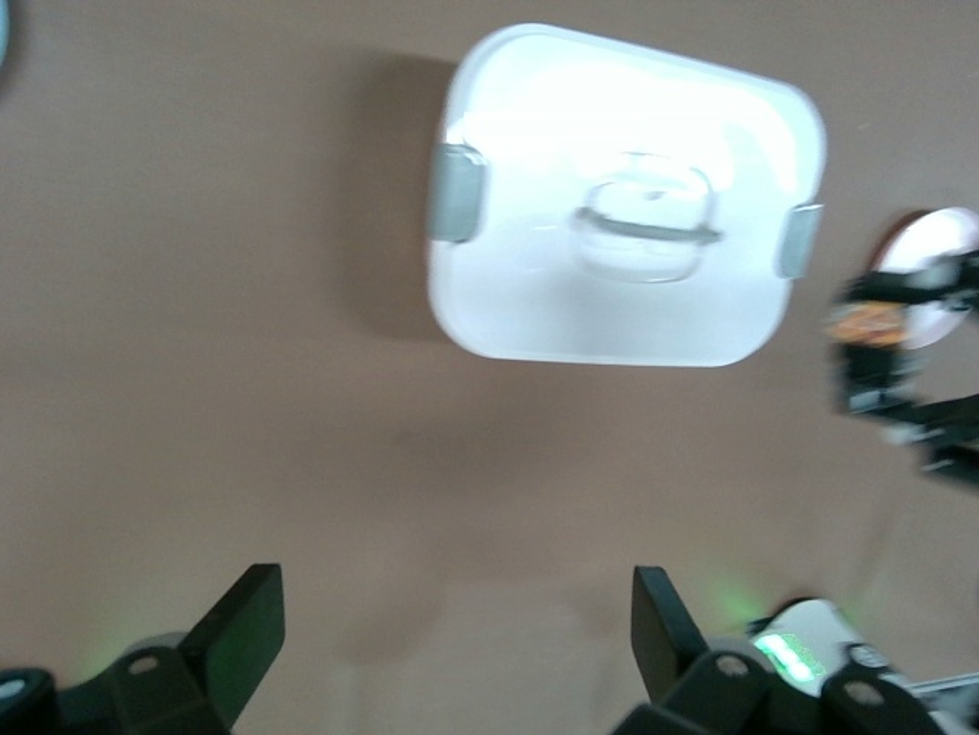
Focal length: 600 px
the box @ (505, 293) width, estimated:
24cm
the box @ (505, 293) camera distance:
45cm
